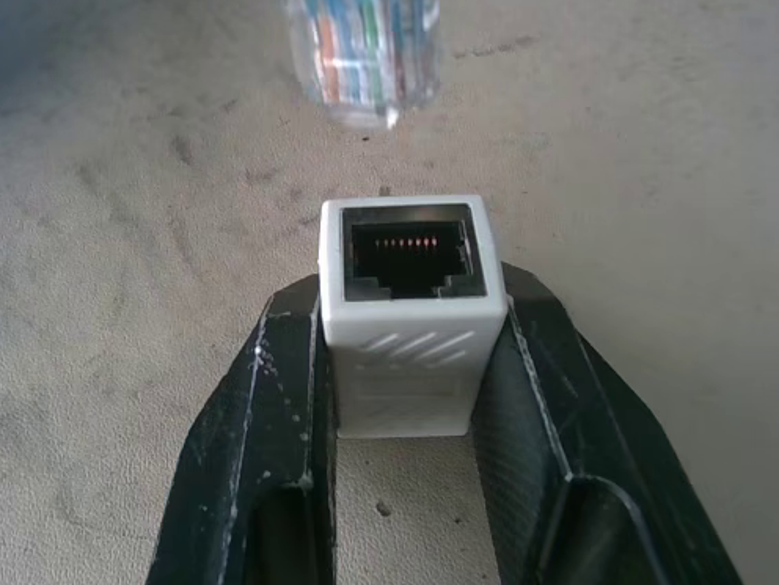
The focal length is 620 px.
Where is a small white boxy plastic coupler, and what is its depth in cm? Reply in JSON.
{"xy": [407, 313], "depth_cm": 7.3}
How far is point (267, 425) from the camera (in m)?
0.063
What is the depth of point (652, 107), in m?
0.125
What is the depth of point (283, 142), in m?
0.125
